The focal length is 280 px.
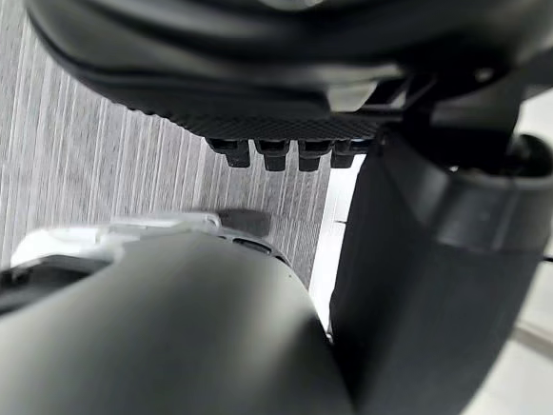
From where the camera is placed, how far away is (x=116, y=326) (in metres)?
0.061

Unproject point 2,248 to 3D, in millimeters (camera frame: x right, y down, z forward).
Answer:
(-572, 87, 605)

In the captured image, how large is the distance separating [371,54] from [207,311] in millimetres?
63

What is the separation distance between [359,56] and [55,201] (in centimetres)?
73.6

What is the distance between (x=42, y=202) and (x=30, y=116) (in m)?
0.176

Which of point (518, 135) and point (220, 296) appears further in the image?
point (220, 296)

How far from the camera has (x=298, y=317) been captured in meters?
0.077

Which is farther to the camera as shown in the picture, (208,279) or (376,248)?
(208,279)

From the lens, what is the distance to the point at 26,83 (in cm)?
60.2

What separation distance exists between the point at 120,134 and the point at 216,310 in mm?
655

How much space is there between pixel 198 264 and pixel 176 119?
40mm

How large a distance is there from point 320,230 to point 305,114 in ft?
2.000

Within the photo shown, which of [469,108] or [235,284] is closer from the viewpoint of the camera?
[469,108]

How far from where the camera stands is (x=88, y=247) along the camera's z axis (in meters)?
0.133

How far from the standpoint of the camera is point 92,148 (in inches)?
24.15

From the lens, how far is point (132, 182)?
0.620m

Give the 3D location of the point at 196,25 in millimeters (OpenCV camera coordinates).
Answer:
(-12, -28, 45)

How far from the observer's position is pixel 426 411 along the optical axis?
5.7 centimetres

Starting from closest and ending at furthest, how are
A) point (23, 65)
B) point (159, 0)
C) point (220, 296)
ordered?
point (159, 0) < point (220, 296) < point (23, 65)

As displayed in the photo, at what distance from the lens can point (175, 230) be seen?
0.113 m

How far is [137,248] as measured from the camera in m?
0.088

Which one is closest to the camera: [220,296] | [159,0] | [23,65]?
[159,0]

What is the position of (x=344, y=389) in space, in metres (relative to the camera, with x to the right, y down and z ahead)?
(0.016, 0.044, 0.065)
